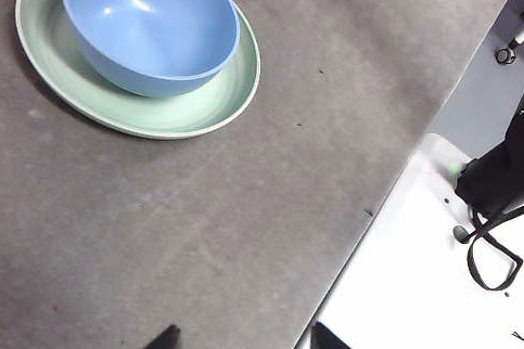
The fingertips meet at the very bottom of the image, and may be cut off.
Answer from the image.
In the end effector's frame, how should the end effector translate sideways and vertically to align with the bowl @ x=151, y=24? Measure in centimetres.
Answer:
8.7 centimetres to the left / 8.1 centimetres up
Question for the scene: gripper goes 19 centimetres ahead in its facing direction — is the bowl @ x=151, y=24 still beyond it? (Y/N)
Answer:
Y
